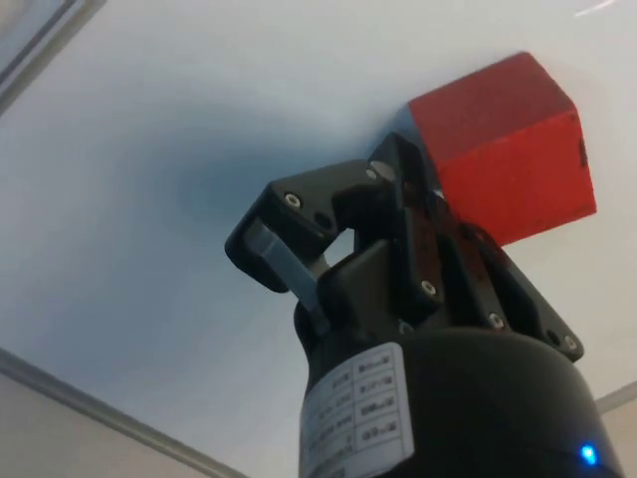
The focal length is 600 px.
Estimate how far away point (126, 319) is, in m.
0.320
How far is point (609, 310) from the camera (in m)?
0.347
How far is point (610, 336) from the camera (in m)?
0.363
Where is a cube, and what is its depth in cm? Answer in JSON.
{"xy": [502, 149], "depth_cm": 20.1}
